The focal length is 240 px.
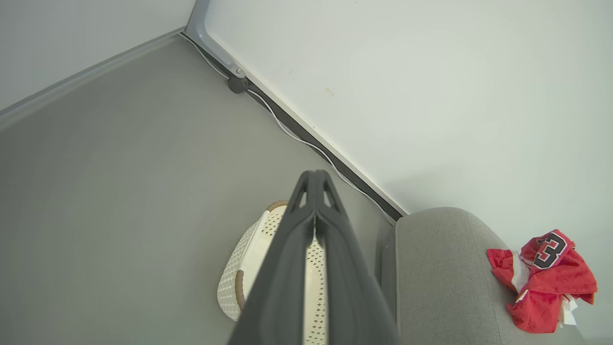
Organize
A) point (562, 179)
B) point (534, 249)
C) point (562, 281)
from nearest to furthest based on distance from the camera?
point (562, 281), point (534, 249), point (562, 179)

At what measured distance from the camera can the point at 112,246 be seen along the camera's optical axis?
1.124ft

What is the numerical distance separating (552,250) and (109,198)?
796mm

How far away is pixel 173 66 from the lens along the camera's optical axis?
552mm

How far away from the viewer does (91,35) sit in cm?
32.7

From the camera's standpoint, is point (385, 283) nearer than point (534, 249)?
No

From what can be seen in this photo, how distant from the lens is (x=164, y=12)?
0.447 m

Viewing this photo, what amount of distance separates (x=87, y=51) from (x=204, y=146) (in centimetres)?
24.8

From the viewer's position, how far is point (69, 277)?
11.64 inches

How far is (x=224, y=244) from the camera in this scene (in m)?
0.453

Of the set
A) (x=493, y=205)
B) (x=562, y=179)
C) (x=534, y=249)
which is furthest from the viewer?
(x=493, y=205)

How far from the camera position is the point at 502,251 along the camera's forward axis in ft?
1.638

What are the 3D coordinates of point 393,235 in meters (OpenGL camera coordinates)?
(0.262, -0.209, -0.694)

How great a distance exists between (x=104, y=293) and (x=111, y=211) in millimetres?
119

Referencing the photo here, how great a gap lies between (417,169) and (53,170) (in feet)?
2.732

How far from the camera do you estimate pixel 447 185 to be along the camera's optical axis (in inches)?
29.30

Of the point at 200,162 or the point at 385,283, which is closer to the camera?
the point at 200,162

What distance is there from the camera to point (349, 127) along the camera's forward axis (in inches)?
27.18

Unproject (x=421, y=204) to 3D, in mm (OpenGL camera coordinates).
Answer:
(411, -139, -829)

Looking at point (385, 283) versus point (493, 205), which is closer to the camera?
point (385, 283)

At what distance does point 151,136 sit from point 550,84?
846 mm

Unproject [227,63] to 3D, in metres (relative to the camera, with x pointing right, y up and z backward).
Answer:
(-0.204, 0.263, -0.602)

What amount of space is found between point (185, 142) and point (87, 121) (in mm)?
162
